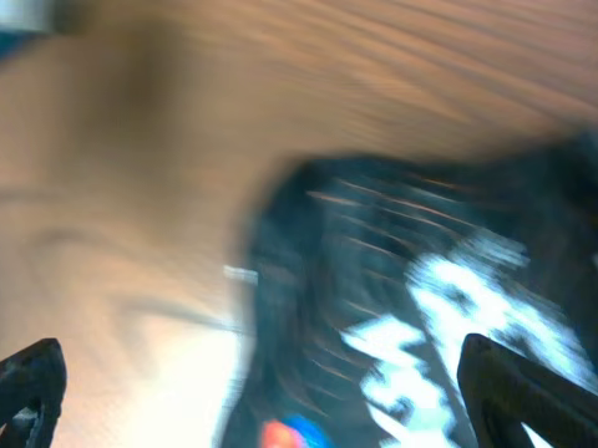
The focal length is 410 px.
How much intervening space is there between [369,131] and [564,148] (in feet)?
0.344

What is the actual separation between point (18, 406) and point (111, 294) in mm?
240

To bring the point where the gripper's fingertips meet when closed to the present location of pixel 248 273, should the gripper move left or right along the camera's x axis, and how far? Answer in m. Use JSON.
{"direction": "left", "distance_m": 0.024}

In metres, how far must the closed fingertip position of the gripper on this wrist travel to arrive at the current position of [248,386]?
0.177

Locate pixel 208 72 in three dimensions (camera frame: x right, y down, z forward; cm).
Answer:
(-7.0, -11.6, 30.4)

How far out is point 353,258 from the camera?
0.253 m

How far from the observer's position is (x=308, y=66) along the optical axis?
281 mm

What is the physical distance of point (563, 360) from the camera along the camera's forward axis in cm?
21.7

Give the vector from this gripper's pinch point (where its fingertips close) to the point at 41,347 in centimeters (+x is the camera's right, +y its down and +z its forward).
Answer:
(-4.7, -0.7, -1.1)

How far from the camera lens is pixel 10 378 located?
72 millimetres

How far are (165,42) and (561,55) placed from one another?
0.896ft

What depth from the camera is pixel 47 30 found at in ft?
1.192

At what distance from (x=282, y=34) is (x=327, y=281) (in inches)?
7.07

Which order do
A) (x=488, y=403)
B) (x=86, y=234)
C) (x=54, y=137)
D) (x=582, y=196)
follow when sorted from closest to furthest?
(x=488, y=403) < (x=582, y=196) < (x=86, y=234) < (x=54, y=137)

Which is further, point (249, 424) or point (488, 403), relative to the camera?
point (249, 424)

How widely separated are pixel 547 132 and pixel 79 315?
33.9 cm

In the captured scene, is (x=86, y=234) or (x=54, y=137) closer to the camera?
(x=86, y=234)

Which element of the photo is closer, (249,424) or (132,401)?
(249,424)

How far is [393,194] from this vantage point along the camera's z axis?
0.252 meters

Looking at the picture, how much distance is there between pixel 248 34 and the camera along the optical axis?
0.299m

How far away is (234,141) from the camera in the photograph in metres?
0.288

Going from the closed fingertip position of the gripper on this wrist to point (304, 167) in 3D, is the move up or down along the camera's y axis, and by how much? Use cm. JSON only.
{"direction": "up", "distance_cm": 7.2}

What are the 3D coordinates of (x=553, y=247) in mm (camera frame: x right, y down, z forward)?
(133, 12, 226)

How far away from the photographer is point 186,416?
0.265 m

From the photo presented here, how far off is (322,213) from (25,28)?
326mm

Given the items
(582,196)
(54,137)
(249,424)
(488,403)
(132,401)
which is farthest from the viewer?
(54,137)

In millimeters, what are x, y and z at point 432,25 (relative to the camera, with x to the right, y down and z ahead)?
(83, -125, 262)
